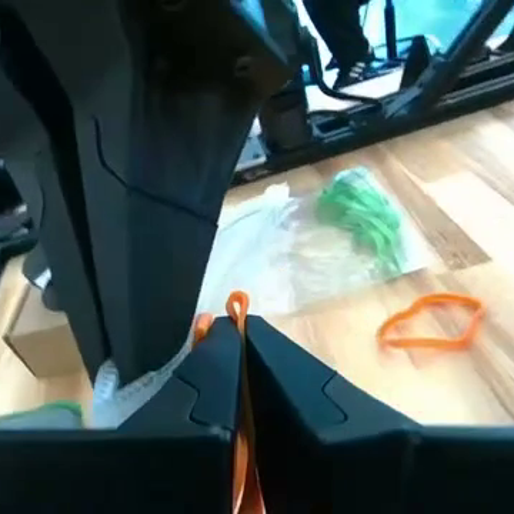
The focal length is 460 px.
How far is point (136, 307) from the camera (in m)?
0.081
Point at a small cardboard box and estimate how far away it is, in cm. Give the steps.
Position in the image: (39, 337)
Endpoints: (19, 310), (72, 372)
Apparent size = √((72 − 19)² + (372 − 310)²) = 82 px
True size ≈ 6.5 cm
Depth = focal length × true size ÷ apparent size = 460 × 6.5 ÷ 82 = 36.5 cm
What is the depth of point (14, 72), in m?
0.092
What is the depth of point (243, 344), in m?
0.088
